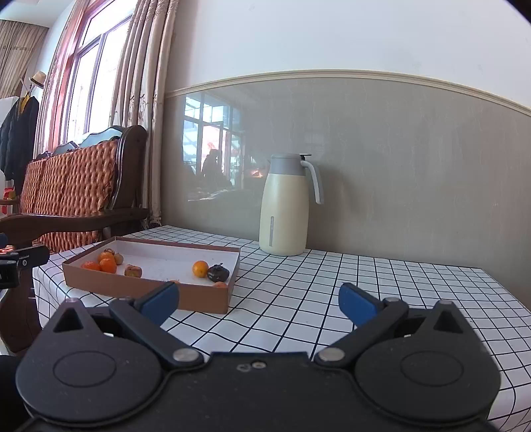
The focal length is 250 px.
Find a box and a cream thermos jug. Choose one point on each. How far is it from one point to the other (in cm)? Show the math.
Box: at (165, 261), depth ≈ 54.9 cm
Cream thermos jug: at (284, 200), depth ≈ 63.9 cm
Gap across the image ≈ 32.4 cm
Depth gap = 63.9 − 54.9 = 9.0 cm
Distance = √(gap across the image² + depth gap²) = √(32.4² + 9.0²) = 33.6 cm
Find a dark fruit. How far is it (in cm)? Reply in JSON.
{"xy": [216, 273], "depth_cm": 47.0}
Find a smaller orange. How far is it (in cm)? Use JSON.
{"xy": [108, 264], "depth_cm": 43.3}
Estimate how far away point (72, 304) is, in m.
0.07
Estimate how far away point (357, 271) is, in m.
0.56
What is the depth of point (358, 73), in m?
0.63
